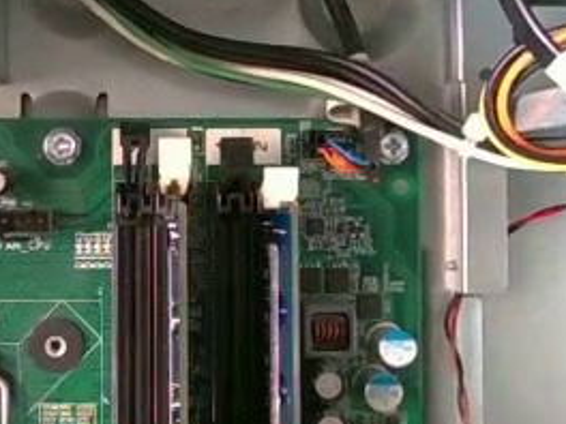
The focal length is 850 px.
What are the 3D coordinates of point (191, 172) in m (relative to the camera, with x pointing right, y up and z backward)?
(-0.018, 0.008, -0.170)

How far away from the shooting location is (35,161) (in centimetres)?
17.9

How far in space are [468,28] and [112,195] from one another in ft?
0.297

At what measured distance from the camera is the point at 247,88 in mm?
190

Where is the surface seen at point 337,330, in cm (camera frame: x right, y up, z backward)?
(1.1, -2.5, -18.5)

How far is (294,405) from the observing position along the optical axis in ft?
0.527

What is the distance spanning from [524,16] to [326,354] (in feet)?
0.264

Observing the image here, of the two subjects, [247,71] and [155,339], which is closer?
[155,339]

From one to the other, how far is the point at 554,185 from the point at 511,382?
0.048m

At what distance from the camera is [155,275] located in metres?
0.162

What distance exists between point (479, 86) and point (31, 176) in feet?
0.336

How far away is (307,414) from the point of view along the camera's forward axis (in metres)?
0.181

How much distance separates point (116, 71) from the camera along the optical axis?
189 millimetres

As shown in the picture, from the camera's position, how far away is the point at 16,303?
0.178 meters

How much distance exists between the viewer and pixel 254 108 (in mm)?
190

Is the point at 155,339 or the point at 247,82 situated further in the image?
the point at 247,82

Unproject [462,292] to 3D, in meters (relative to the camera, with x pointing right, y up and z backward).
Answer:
(0.040, -0.018, -0.204)

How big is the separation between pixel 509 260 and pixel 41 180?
0.364 feet

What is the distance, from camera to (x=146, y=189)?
167 mm

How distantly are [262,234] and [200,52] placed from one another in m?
0.042
